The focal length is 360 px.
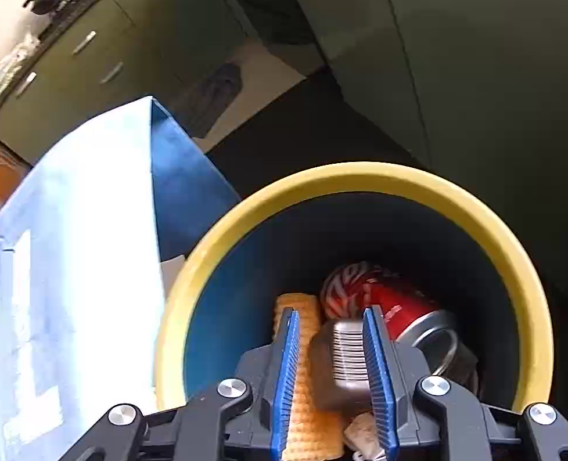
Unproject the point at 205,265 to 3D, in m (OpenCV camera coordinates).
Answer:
(-0.053, 0.023, 0.238)

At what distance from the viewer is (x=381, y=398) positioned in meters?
0.08

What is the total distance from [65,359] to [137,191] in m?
0.17

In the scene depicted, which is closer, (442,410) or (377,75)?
(442,410)

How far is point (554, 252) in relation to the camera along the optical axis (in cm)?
50.3

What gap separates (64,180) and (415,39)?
0.52 m

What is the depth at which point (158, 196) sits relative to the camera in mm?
473

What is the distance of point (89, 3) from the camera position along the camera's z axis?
1156mm

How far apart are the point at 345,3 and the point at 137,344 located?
65.6 cm

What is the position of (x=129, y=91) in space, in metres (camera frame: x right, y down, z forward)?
(-0.767, -0.670, 1.538)

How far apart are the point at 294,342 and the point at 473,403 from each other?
2.25 inches

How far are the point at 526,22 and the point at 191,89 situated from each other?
5.519ft

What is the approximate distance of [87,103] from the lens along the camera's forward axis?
147.0cm

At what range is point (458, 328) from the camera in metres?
0.21

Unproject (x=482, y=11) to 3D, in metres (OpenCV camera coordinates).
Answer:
(0.219, -0.254, 0.306)

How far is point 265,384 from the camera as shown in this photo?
3.23 inches

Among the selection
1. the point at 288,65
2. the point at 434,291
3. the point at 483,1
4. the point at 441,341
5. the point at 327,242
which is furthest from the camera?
the point at 288,65

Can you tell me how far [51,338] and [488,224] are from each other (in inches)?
11.30

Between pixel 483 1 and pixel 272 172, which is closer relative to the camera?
pixel 483 1

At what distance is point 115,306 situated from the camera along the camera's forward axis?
8.89 inches

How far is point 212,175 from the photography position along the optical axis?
51.0 centimetres

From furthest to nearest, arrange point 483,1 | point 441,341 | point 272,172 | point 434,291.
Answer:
point 272,172 > point 483,1 > point 434,291 > point 441,341

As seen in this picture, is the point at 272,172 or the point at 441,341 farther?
the point at 272,172
